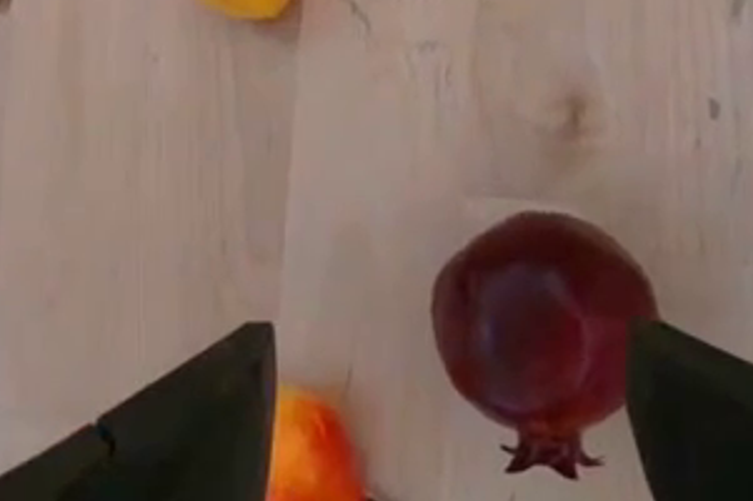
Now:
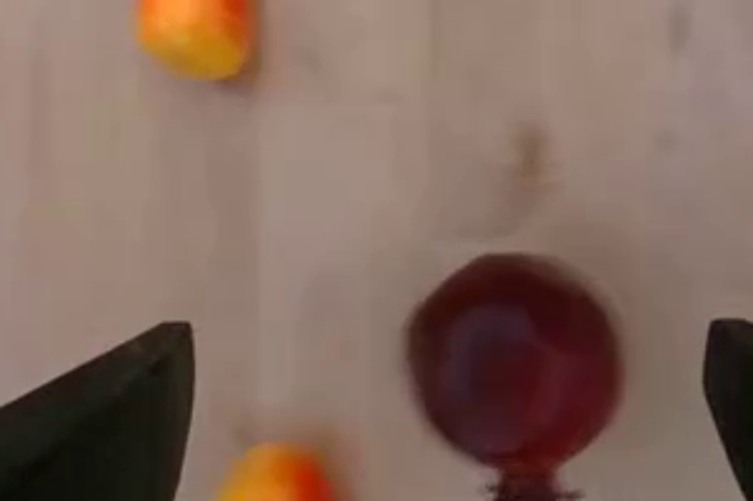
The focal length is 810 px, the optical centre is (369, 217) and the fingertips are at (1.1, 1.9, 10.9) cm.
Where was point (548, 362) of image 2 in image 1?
[578, 324]
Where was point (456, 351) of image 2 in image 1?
[487, 308]
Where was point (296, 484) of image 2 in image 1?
[312, 430]
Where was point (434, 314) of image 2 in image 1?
[465, 269]
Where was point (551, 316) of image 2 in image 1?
[584, 279]
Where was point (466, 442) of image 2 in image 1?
[489, 400]
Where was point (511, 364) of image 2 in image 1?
[542, 325]
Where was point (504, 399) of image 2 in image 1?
[531, 360]
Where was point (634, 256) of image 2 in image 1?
[671, 224]
